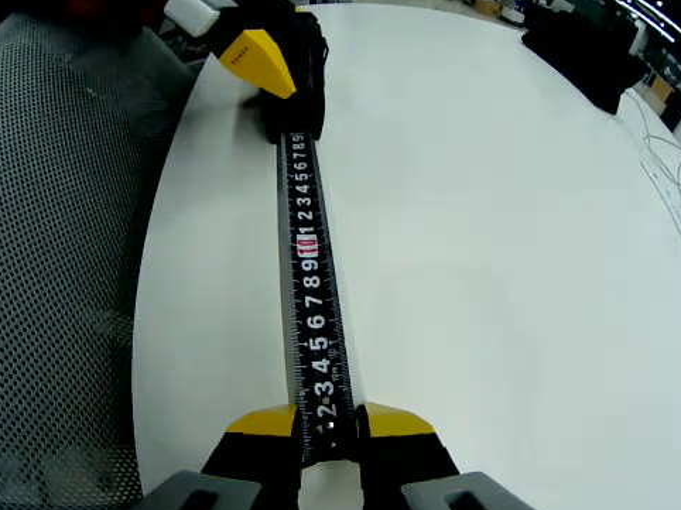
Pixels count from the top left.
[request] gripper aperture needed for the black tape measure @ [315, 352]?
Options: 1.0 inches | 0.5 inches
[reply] 1.0 inches
